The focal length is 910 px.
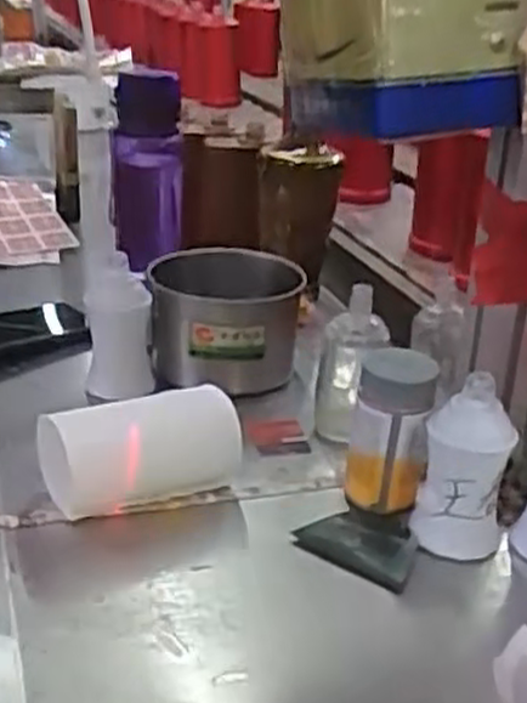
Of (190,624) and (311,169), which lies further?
(311,169)

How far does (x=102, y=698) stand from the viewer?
1.508ft

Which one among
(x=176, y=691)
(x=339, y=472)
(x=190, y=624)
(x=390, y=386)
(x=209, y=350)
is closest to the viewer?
(x=176, y=691)

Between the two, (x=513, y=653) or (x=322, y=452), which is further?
(x=322, y=452)

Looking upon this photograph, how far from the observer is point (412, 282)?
1.03 m

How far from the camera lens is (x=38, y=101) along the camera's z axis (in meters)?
2.12

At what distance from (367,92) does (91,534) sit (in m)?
0.33

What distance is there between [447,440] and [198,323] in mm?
270

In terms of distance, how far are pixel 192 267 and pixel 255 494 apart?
29.0cm

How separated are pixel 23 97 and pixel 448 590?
1.83 m

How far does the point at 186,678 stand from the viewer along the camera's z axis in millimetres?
473

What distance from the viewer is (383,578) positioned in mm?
569

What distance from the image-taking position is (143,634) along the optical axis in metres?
0.51

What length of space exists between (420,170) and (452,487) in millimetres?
734

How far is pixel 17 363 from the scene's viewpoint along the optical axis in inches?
32.91

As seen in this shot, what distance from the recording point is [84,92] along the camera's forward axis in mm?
1924

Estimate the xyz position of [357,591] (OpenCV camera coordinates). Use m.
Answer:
(0.062, 0.158, 0.587)

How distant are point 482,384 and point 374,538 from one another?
0.407 feet

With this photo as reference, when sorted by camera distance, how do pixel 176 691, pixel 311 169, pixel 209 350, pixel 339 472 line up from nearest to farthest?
pixel 176 691
pixel 339 472
pixel 209 350
pixel 311 169

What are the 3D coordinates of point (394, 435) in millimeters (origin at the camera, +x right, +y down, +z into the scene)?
(89, 57, 618)

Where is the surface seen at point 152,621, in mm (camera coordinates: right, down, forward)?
(-65, 159, 522)

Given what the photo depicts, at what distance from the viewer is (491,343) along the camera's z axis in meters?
0.64
